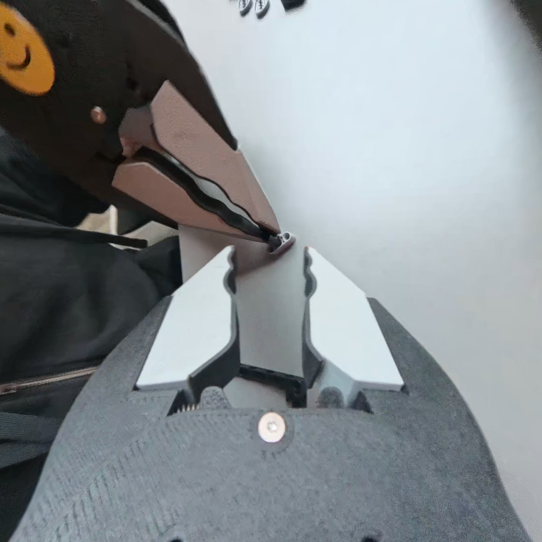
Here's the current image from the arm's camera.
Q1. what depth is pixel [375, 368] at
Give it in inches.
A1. 2.6

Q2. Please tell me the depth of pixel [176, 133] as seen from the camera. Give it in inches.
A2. 4.5

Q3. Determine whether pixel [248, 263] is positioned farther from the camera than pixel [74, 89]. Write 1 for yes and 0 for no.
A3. 1

